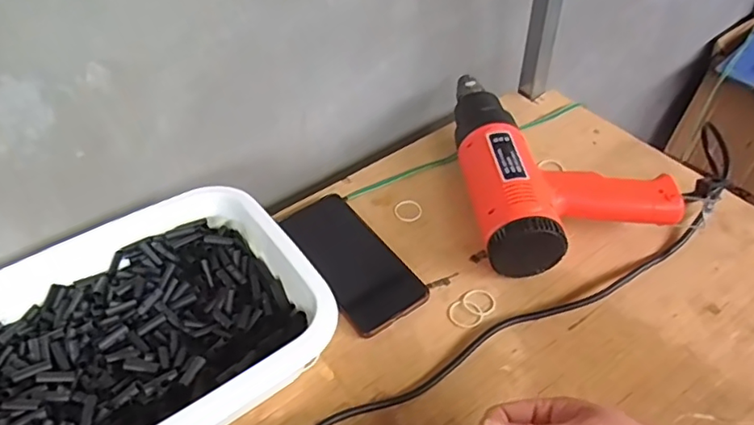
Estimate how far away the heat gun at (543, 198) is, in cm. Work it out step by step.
Opposite edges: (454, 107), (681, 220)
Real size ≈ 27.1 cm
Apparent size = √((681 - 454)² + (220 - 107)²) = 254 px
Focal length ≈ 570 px
Depth = focal length × real size / apparent size = 570 × 27.1 / 254 = 60.8 cm
